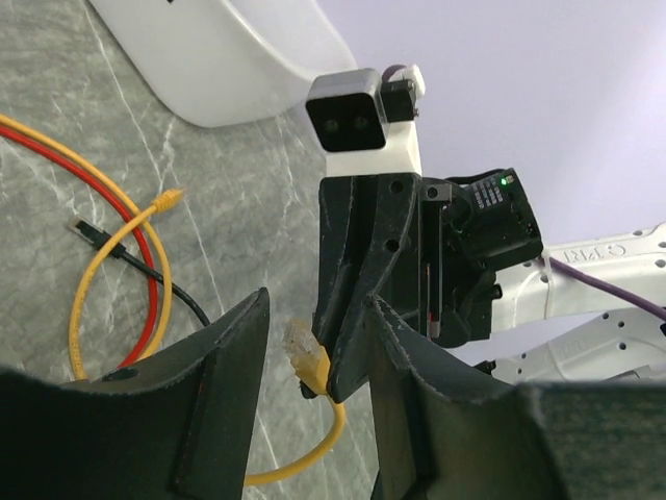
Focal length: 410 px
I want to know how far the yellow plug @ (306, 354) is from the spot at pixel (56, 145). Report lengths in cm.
29.1
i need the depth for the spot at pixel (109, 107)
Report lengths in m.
0.390
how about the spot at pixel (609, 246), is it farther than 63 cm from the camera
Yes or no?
No.
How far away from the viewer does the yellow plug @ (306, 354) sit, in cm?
15.4
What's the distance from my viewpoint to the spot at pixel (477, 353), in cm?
82.9
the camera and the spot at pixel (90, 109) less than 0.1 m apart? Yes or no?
No.
